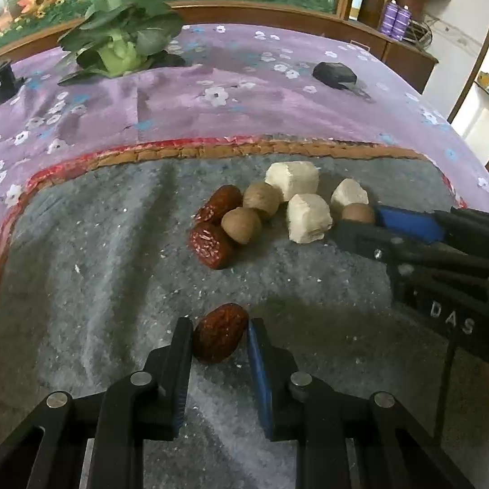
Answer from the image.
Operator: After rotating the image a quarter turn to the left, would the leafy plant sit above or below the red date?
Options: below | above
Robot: below
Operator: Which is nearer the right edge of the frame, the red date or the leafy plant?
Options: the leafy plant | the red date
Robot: the red date
